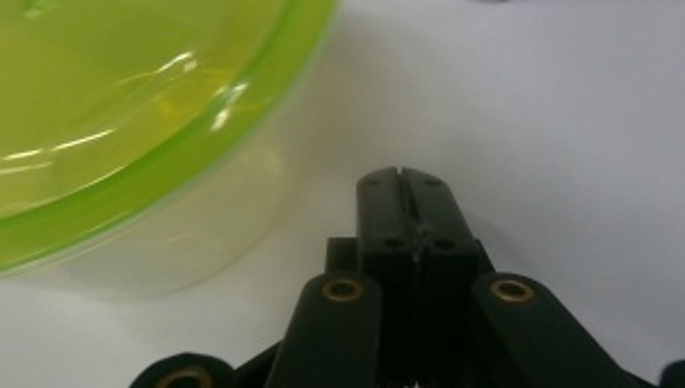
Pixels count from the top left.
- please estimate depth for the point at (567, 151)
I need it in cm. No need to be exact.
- Roughly 13 cm from the viewpoint.
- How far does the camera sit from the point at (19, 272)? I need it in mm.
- Approximately 126 mm.
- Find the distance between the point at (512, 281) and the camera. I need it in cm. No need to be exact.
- The point at (512, 281) sits about 7 cm away.
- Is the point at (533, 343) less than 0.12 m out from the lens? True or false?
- True.
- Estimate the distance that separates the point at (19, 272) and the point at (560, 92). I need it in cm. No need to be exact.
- My estimate is 15 cm.
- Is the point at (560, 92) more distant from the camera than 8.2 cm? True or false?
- True.
